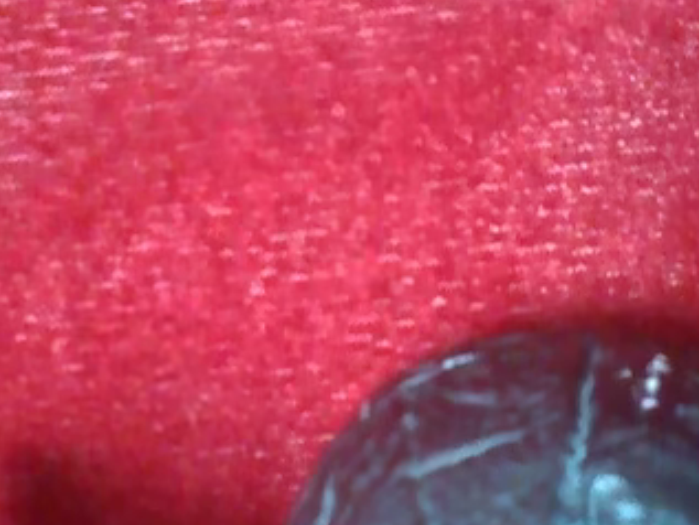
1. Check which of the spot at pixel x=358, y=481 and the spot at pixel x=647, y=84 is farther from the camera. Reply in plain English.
The spot at pixel x=647, y=84.
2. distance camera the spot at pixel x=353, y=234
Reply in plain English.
Estimated at 5.7 inches.
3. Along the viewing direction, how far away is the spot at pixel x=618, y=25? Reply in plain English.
The depth is 5.5 inches.
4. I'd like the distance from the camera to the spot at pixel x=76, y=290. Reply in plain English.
Somewhere near 5.8 inches.
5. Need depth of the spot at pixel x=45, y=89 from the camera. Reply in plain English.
About 5.6 inches from the camera.
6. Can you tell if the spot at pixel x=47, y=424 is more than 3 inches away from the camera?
yes
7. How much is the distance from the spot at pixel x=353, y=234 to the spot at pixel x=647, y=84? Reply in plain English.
Close to 1.4 inches.
